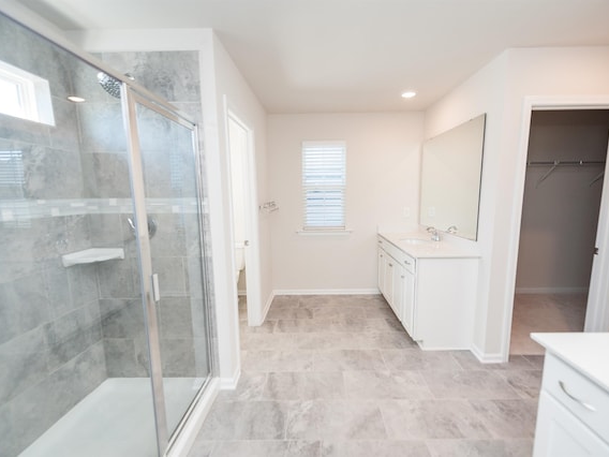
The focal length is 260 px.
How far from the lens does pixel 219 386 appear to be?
206cm

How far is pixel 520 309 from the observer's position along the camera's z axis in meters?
3.18

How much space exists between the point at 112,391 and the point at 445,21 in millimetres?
3448

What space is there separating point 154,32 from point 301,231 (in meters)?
2.58

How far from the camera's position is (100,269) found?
2.01m

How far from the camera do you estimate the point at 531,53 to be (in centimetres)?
193

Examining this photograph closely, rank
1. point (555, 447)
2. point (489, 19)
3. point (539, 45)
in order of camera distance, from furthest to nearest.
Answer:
point (539, 45) > point (489, 19) > point (555, 447)

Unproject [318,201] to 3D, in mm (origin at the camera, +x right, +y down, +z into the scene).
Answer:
(217, -390, 3727)

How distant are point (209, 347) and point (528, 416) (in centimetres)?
226

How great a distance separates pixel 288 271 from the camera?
388cm

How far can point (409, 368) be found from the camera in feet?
7.24

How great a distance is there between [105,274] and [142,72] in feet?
4.81

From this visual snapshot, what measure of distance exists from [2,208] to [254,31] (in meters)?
1.81

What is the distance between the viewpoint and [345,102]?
3147mm

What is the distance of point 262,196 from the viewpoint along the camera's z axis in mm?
3266

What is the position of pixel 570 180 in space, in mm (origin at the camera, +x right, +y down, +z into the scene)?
(3638, -649, 3406)

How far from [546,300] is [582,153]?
6.64 ft

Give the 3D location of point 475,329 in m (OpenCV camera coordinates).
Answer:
(1.60, 0.94, 2.36)

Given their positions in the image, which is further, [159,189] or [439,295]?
[439,295]

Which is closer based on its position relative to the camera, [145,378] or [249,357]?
[145,378]

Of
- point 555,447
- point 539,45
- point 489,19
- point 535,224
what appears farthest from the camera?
point 535,224

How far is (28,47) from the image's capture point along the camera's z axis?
1.63 m
